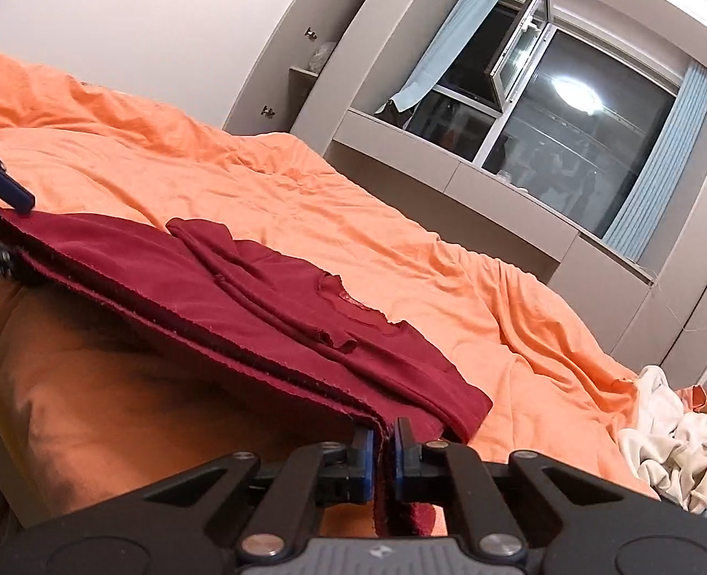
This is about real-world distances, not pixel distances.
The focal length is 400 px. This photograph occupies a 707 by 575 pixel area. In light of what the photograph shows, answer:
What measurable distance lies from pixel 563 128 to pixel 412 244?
209.4cm

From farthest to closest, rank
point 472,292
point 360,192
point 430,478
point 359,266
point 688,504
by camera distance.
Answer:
point 360,192
point 472,292
point 359,266
point 688,504
point 430,478

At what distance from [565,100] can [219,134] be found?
2402 mm

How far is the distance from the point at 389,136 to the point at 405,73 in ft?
2.223

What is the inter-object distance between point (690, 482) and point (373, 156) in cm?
201.2

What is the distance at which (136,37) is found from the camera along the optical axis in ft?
4.521

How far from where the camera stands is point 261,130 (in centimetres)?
242.1

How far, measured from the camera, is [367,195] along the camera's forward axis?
1460 millimetres

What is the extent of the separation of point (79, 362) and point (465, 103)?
9.181 feet

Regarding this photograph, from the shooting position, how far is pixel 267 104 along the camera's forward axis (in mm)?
2328

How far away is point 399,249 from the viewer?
3.680 feet

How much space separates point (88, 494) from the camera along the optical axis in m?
0.144

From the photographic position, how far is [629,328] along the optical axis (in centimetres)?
166.3

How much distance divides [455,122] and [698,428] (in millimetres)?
2501

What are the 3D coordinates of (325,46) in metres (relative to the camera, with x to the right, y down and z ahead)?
(-0.208, -1.604, 2.335)

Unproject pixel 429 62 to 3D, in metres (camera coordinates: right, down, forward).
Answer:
(0.459, -1.470, 2.299)

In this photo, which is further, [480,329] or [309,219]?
[309,219]

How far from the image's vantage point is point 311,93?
7.223 feet

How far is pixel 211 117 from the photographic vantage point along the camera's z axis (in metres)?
2.055

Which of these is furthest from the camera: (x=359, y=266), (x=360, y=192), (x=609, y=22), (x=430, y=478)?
(x=609, y=22)

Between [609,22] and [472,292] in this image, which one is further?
[609,22]

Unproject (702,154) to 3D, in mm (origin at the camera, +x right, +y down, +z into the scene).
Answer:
(1946, -837, 1566)
